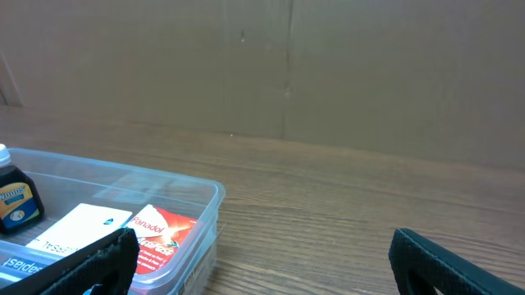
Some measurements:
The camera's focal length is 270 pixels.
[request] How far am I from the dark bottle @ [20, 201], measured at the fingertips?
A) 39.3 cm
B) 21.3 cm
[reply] A
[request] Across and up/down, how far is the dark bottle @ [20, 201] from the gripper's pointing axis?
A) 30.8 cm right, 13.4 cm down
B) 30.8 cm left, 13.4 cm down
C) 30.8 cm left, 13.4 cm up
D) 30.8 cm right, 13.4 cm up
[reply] B
